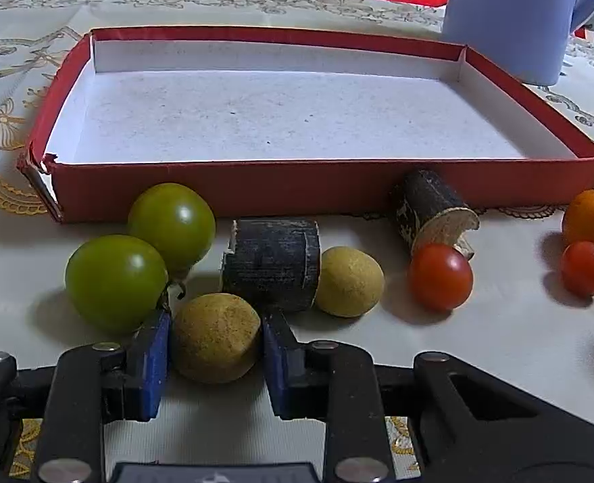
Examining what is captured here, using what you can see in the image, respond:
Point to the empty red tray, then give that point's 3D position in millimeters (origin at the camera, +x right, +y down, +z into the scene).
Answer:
(328,188), at (14, -23, 224)

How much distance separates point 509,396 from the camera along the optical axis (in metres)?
0.084

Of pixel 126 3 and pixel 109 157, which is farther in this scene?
pixel 126 3

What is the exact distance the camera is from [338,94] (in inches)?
14.03

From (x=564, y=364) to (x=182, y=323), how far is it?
0.151m

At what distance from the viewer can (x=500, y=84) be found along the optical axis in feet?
1.211

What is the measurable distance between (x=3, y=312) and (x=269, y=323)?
100mm

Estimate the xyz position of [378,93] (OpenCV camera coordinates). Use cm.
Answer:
(6.4, -11.0, 36.7)

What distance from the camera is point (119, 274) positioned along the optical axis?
0.502ft

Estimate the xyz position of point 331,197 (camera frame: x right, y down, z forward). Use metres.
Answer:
(0.016, -0.019, 0.229)

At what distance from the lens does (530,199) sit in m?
0.269

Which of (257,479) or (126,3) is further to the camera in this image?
(126,3)

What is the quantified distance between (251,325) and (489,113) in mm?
310

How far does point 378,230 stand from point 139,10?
42.2 centimetres

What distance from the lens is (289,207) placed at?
227 mm

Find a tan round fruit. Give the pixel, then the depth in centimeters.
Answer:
(216,337), 13.6 centimeters

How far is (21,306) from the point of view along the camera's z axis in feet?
0.541

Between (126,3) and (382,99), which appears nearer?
(382,99)

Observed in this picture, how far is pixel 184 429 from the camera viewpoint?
5.58 inches

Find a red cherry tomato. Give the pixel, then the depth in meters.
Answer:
(440, 276), 0.192 meters
